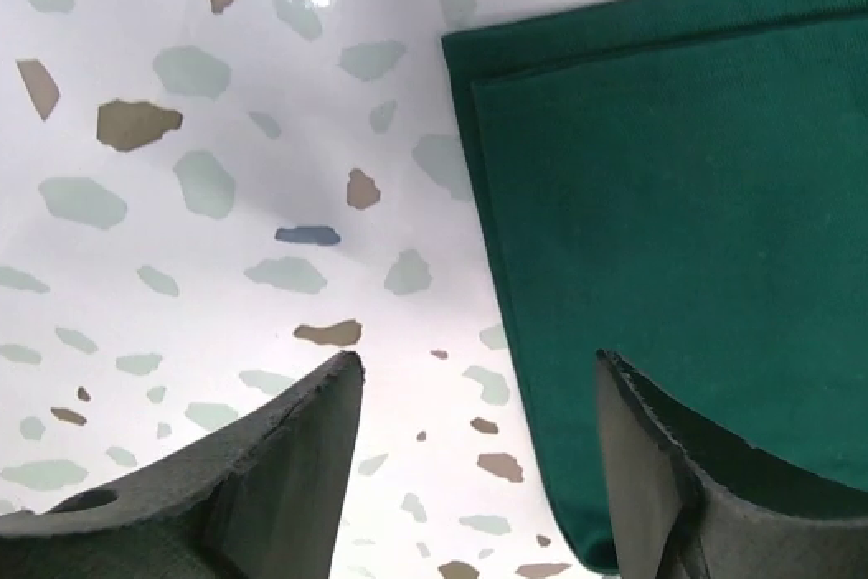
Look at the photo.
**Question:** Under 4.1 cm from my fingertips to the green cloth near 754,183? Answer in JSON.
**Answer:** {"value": false}

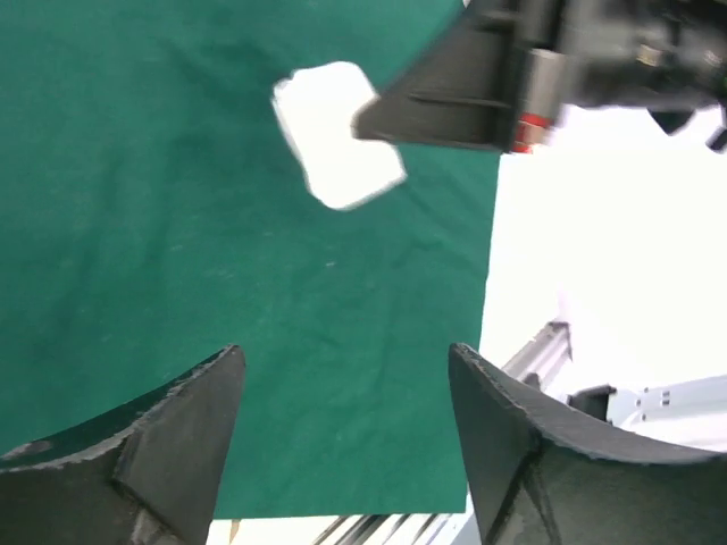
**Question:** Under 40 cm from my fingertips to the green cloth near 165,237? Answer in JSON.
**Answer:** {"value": true}

